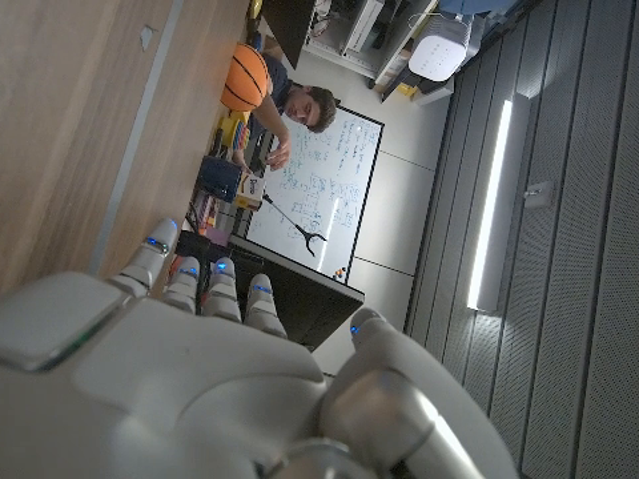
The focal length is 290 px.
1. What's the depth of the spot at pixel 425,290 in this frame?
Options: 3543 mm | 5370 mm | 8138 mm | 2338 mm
2338 mm
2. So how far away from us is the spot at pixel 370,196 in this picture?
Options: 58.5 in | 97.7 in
97.7 in
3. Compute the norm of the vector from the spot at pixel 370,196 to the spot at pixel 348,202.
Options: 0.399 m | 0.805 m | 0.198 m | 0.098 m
0.399 m
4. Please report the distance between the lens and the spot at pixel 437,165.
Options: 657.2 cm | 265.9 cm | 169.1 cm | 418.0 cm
265.9 cm
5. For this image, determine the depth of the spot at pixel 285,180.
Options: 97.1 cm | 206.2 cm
206.2 cm
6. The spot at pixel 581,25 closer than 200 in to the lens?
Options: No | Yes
Yes
